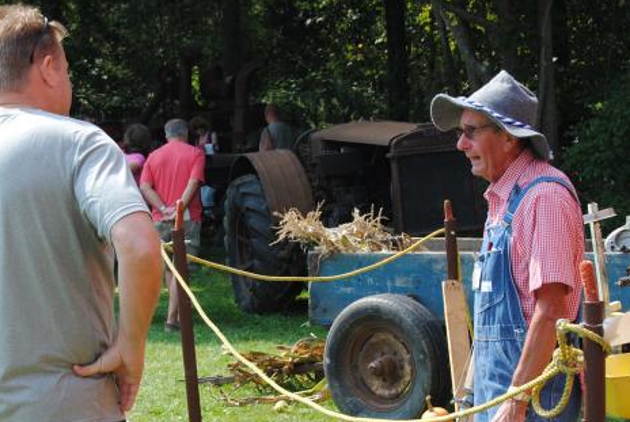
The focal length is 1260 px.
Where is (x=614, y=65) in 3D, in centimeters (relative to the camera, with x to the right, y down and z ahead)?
(384, -186, 1626)

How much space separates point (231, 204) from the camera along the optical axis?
11816 mm

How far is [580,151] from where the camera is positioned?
1415cm

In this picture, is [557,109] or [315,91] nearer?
[557,109]

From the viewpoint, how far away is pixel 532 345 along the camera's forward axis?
3.39 meters

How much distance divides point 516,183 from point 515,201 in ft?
0.20

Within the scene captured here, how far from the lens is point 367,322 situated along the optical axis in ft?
24.0

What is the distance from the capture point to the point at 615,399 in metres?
4.80

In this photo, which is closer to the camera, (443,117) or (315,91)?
(443,117)

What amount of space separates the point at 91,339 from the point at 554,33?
46.2ft

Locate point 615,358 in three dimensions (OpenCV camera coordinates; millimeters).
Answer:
(1205, 593, 5022)

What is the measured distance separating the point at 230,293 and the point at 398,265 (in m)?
5.95

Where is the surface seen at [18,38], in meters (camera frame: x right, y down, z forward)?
(-0.74, -0.43, 3.14)

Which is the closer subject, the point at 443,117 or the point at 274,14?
the point at 443,117

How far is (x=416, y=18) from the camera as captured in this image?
21.4m

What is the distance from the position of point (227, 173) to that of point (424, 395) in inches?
341

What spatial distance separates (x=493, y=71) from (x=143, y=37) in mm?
9103

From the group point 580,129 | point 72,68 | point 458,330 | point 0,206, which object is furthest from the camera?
point 72,68

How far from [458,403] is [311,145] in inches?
290

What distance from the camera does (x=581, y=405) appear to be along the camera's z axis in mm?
3610

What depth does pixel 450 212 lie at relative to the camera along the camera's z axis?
6.10 meters

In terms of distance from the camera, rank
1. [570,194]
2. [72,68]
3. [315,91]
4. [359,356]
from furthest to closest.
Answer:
1. [72,68]
2. [315,91]
3. [359,356]
4. [570,194]

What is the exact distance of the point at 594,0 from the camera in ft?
53.3
